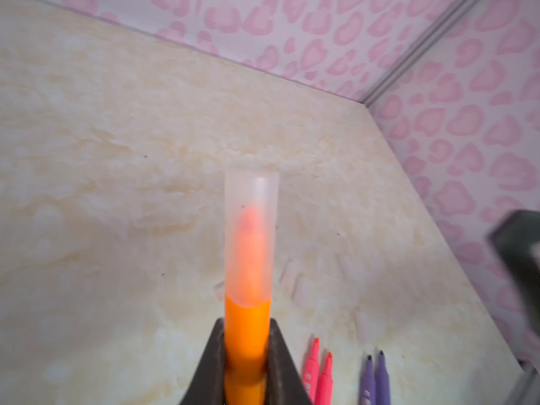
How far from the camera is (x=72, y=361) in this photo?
0.538 ft

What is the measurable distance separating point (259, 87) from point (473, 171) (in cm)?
56.5

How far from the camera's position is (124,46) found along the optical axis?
34.2 centimetres

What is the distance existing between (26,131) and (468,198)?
86.9 centimetres

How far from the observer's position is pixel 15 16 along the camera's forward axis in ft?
0.870

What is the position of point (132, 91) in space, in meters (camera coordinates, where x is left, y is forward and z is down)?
(0.203, 0.312, -0.152)

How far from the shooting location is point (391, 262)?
45.7 centimetres

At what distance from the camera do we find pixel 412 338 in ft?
1.287

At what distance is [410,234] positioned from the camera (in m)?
0.543

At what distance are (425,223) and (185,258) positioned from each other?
0.594 meters

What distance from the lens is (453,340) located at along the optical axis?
0.449 m

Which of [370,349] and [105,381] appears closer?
[105,381]

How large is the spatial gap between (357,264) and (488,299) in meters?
0.446

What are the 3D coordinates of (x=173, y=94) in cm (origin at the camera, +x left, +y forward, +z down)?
(15.8, 35.2, -16.3)

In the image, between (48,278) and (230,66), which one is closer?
(48,278)

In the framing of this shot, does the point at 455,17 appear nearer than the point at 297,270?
No

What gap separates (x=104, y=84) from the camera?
292 mm

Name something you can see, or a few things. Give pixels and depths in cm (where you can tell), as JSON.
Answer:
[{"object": "orange pen", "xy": [247, 332], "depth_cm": 6.9}, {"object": "clear pen cap", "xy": [251, 238]}]
